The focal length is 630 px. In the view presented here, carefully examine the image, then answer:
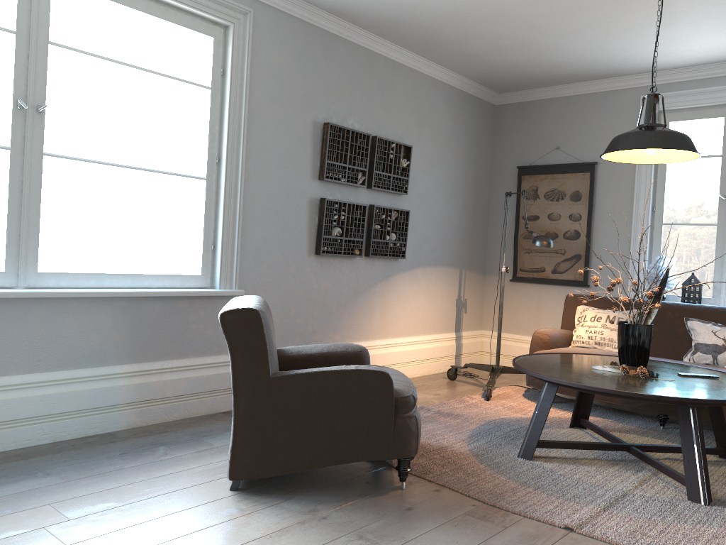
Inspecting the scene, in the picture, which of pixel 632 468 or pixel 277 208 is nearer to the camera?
pixel 632 468

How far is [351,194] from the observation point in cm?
484

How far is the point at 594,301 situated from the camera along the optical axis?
16.7 feet

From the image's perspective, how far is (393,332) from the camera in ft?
17.5

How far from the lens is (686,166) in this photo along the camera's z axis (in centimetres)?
526

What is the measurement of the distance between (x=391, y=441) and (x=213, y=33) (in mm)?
2684

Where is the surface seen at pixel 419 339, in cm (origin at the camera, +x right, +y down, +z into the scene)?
(50, 63, 559)

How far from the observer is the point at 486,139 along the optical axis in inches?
248

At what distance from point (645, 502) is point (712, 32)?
3338 mm

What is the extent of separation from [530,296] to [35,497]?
4685 mm

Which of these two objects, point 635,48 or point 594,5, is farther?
point 635,48

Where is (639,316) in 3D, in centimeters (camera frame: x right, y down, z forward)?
(150, 26, 340)

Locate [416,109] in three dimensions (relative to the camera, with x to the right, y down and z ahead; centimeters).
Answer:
(46, -136, 541)

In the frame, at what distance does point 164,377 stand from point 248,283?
819mm

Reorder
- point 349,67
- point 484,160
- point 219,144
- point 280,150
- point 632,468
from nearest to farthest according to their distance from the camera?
point 632,468
point 219,144
point 280,150
point 349,67
point 484,160

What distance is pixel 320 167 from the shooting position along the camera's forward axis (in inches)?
180

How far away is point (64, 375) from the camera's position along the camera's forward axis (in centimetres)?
325

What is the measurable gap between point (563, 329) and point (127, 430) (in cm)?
339

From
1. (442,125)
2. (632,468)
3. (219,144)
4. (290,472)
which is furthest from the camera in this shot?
(442,125)

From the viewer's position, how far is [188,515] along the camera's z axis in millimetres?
2423

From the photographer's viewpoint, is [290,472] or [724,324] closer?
[290,472]

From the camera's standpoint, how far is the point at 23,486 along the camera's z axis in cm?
261

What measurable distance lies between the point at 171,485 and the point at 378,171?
2978mm
